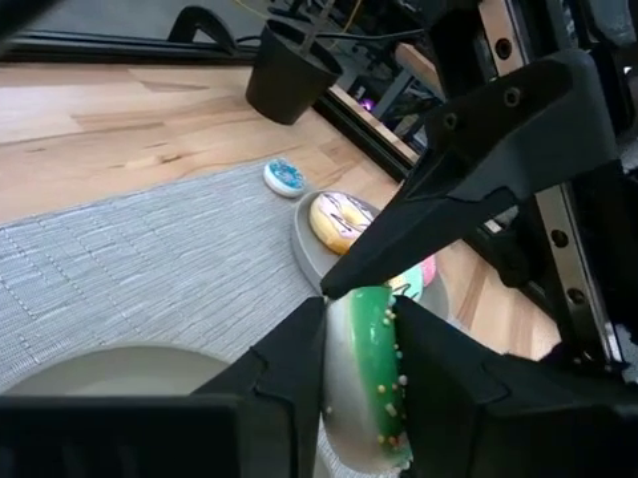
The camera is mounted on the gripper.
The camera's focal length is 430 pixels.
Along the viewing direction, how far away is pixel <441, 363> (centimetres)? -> 6.9 centimetres.
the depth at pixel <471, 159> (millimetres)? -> 136 millimetres.
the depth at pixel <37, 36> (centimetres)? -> 39.8 centimetres.
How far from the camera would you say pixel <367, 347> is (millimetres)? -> 90 millimetres.
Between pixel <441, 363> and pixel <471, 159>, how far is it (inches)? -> 3.4 inches.
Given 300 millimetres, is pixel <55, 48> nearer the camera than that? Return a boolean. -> False
